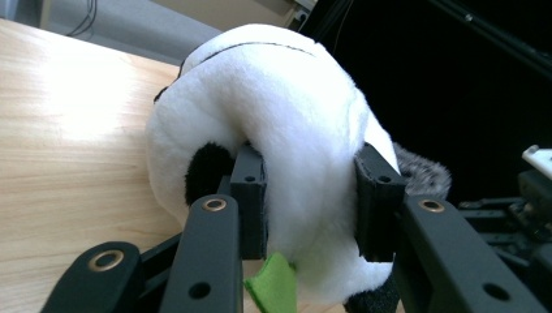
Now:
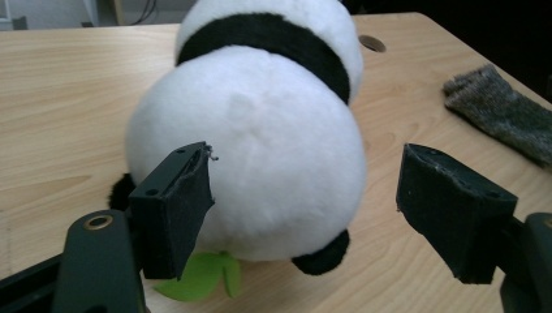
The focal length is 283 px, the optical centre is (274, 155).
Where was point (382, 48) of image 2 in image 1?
hidden
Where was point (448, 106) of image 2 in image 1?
hidden
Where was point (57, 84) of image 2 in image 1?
out of view
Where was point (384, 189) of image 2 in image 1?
hidden
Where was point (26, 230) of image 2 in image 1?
out of view
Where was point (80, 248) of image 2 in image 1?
on the gripper
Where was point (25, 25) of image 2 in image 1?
out of view
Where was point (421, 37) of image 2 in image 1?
hidden
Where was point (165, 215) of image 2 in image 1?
on the gripper
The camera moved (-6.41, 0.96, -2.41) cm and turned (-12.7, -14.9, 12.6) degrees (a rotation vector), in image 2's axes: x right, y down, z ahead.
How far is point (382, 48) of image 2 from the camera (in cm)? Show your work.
Match in image 1: hidden, so can't triangulate
Estimated depth ≈ 45.9 cm
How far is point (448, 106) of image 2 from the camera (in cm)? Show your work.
Match in image 1: hidden, so can't triangulate
Estimated depth ≈ 37.9 cm
